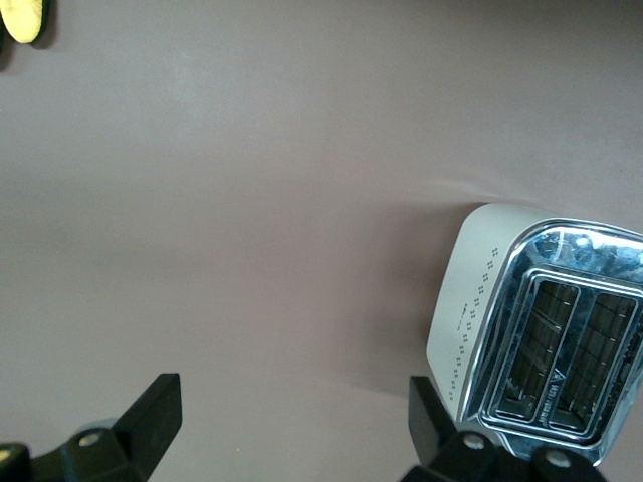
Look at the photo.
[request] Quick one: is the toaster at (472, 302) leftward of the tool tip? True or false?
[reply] False
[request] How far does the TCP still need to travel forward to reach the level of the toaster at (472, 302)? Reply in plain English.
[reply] Close to 23 cm.
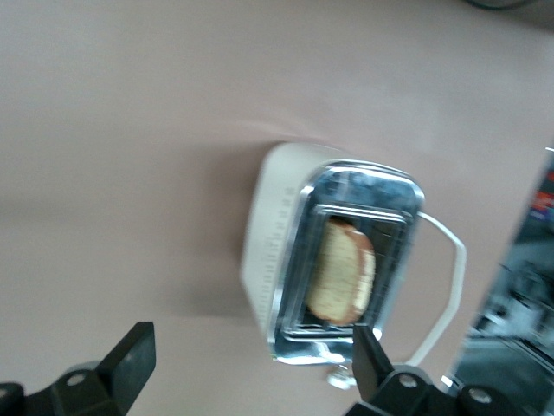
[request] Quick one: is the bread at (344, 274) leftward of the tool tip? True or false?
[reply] False
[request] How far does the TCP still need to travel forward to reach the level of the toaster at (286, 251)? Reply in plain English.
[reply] Close to 19 cm.
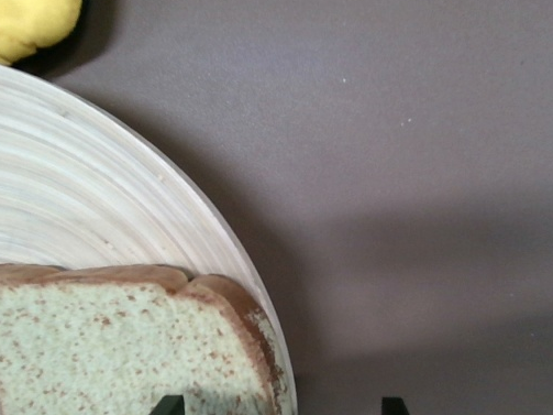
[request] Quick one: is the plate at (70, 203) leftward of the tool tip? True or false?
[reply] True
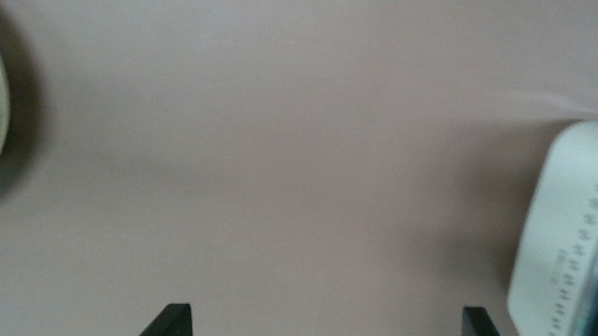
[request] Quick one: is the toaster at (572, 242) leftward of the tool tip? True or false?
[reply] False
